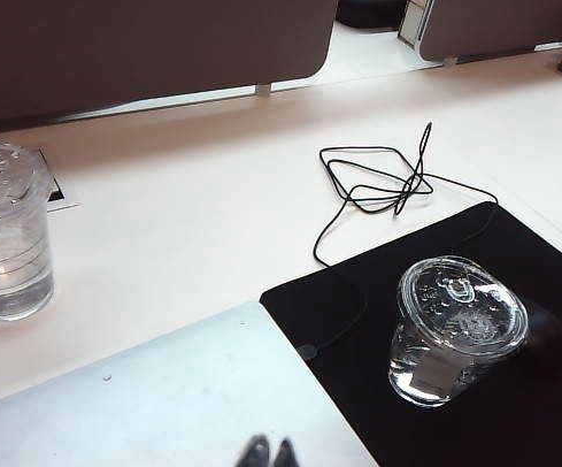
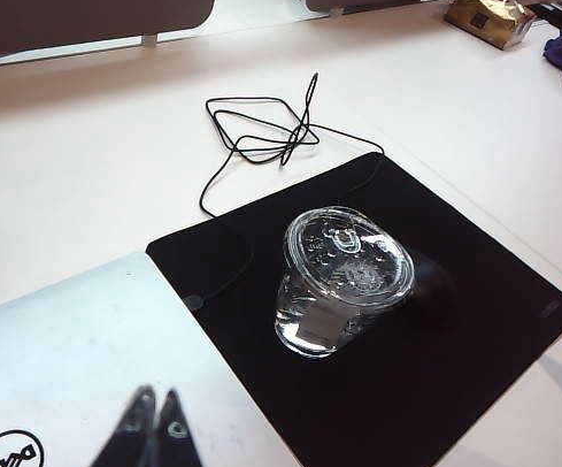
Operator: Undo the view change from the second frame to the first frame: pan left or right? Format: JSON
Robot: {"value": "right"}
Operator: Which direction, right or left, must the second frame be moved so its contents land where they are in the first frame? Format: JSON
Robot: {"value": "right"}
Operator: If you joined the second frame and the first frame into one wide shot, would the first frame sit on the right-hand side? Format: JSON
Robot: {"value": "no"}
